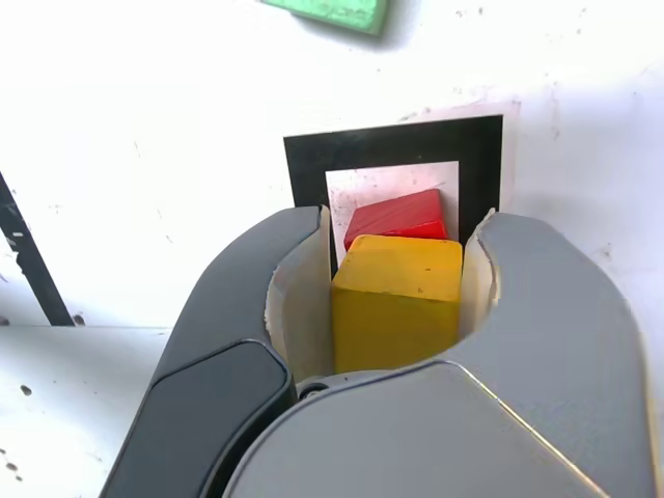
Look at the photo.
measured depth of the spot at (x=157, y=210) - 222 millimetres
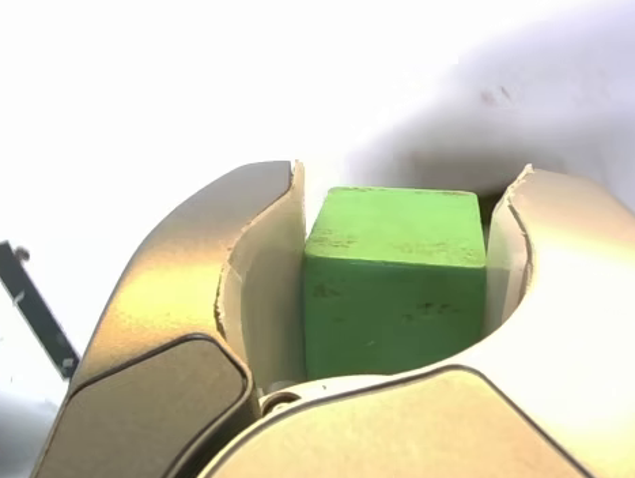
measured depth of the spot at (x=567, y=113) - 214 millimetres
